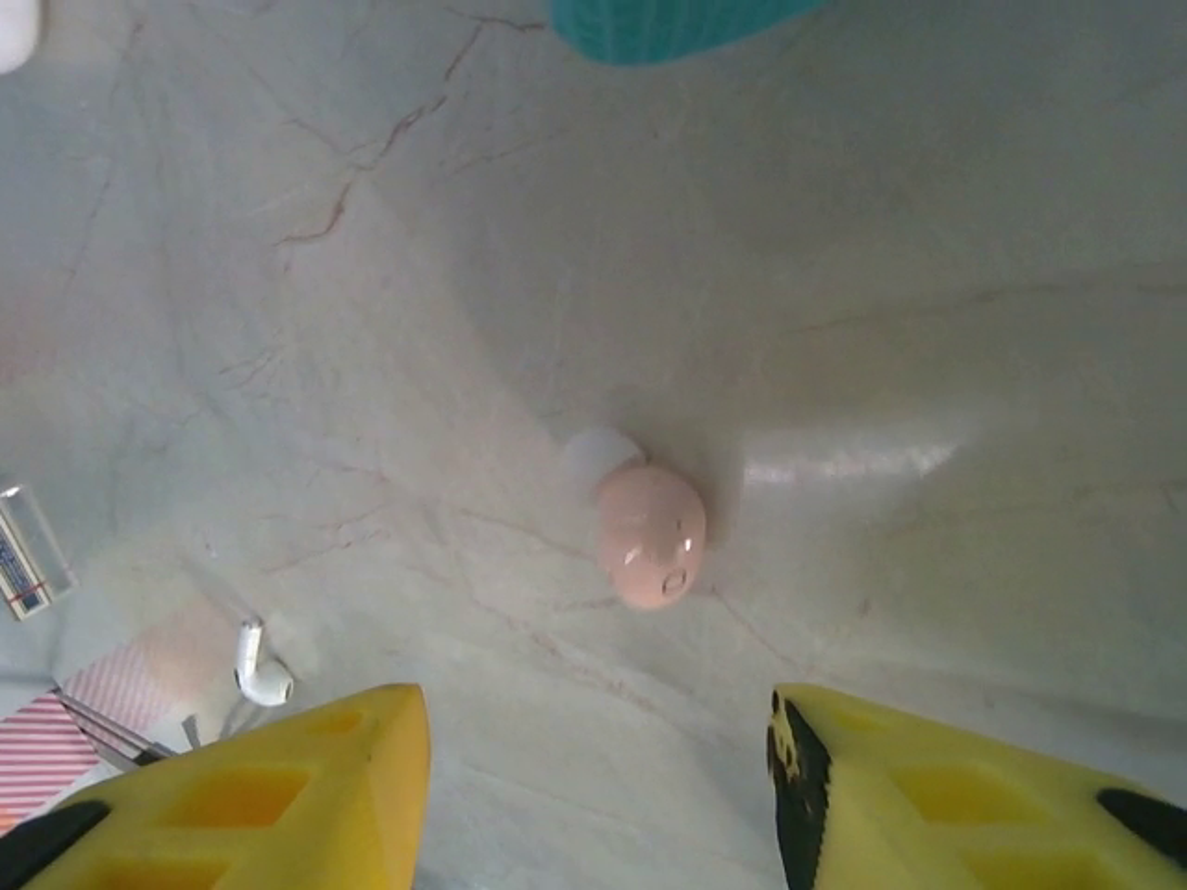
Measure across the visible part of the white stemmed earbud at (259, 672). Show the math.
Actual size ≈ 2.8 cm
Opposite edges: (237, 637), (279, 705)
Size in pixels = √((279 − 237)² + (705 − 637)²) = 80 px
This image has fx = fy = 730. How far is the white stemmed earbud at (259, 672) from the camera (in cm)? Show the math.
Depth = focal length × actual size / size in pixels = 730 × 2.8 / 80 = 25.5 cm
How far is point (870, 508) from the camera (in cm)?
9.2
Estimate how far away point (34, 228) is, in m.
0.201
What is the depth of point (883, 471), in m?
0.089
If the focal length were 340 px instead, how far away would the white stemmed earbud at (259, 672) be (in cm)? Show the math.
Depth = focal length × actual size / size in pixels = 340 × 2.8 / 80 = 11.9 cm
